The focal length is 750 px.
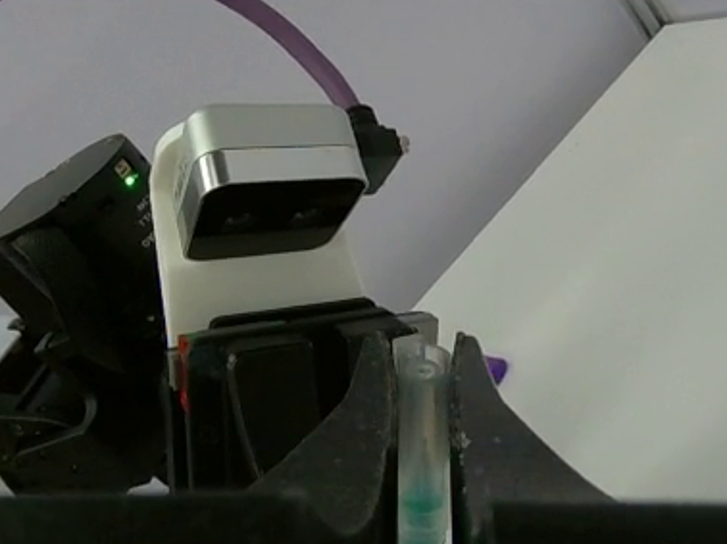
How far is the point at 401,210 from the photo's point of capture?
33.26 inches

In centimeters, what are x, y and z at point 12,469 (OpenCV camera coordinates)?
(-14.1, 8.0, 32.0)

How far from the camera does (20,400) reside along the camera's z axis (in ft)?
1.031

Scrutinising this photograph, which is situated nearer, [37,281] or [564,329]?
[37,281]

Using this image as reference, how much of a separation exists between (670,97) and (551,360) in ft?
1.075

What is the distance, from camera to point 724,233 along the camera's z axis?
0.546m

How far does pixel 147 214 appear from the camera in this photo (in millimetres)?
260

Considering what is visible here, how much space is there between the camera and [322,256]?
0.717 feet

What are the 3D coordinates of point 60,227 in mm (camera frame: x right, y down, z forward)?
(-95, -14, 248)

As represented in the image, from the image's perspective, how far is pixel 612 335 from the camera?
0.559 meters

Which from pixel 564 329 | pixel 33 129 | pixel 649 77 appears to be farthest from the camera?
pixel 649 77

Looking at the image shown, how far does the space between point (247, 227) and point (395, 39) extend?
2.152 ft

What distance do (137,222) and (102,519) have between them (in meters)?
0.233

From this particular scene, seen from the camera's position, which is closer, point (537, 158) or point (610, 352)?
point (610, 352)

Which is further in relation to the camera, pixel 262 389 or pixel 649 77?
pixel 649 77

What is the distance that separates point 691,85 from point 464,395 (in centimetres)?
71.4

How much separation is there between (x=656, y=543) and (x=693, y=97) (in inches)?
29.94

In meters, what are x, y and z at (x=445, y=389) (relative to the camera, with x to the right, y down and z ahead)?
(0.013, 0.018, 0.115)

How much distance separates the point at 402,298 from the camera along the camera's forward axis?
2.846 ft

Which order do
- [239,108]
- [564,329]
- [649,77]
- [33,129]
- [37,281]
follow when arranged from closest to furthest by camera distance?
[239,108] < [37,281] < [564,329] < [33,129] < [649,77]

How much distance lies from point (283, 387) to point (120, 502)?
0.158 m

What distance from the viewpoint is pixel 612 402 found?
0.514 m

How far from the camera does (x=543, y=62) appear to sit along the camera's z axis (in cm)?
86.7
